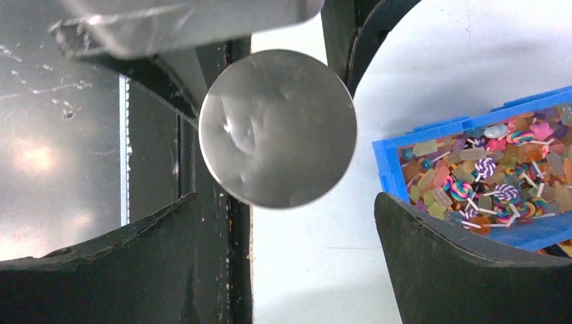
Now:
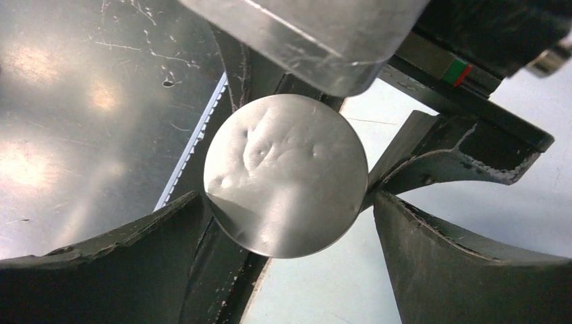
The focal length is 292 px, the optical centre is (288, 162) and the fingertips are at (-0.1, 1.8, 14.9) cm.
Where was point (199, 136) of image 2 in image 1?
[128, 150]
